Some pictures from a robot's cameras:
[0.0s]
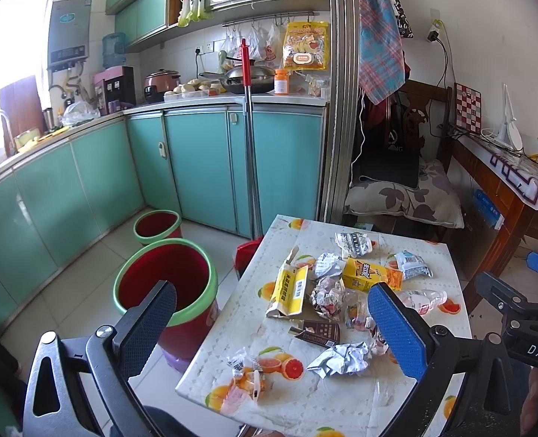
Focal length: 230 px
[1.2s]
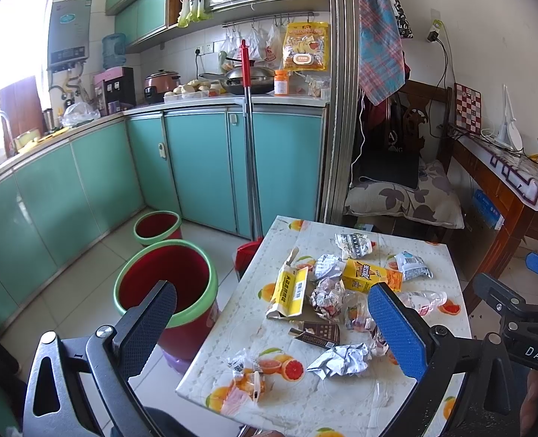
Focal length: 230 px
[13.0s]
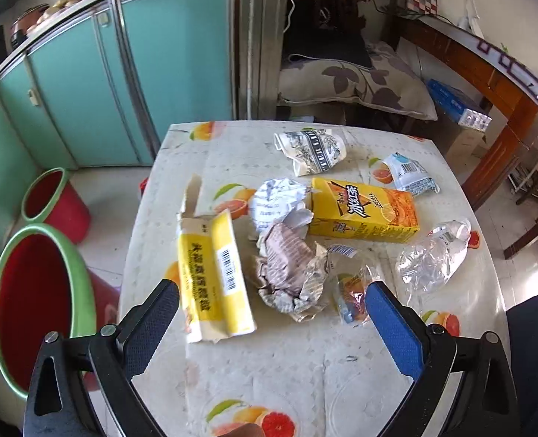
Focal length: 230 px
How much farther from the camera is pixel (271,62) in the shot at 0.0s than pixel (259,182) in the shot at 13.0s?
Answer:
817 mm
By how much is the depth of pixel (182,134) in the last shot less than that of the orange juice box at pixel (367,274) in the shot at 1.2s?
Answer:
99 mm
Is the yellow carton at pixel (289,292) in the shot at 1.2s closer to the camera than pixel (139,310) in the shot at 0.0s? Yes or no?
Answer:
no
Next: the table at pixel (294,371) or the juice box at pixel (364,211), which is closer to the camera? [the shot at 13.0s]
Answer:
the table
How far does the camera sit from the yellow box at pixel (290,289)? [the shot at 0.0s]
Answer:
433 mm
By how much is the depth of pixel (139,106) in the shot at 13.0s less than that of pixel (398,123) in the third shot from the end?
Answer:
546 mm
